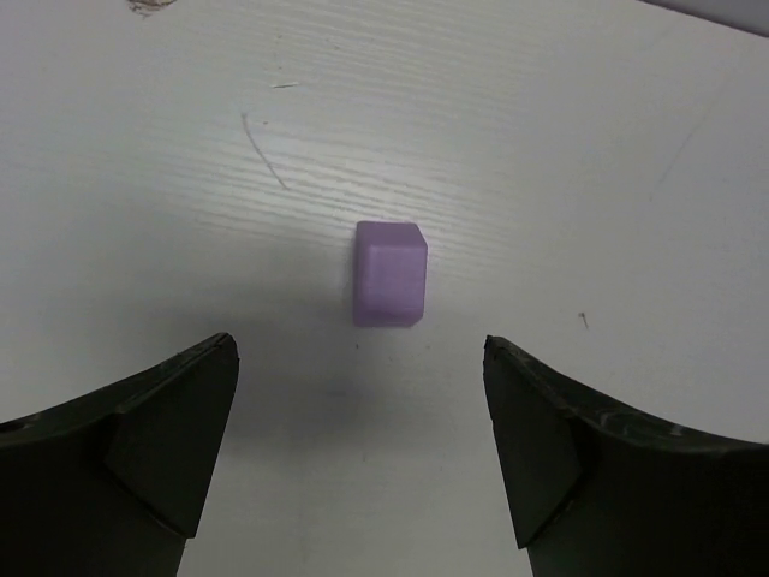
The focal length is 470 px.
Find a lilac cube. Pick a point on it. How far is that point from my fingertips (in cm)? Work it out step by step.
Where the fingertips would meet: at (358, 346), depth ~ 14.9 cm
Lilac cube: at (391, 249), depth ~ 20.9 cm
Ahead = object depth - fingertip depth = 20.9 - 14.9 = 6.0 cm
Right of the fingertips ~ 1.2 cm
Down from the fingertips ~ -3.6 cm
Straight-line distance = sqrt(ahead**2 + right**2 + down**2) = sqrt(6.0**2 + 1.2**2 + (-3.6)**2) = 7.1 cm
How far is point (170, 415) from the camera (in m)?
0.101
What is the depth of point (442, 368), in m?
0.245
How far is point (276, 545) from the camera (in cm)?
24.3
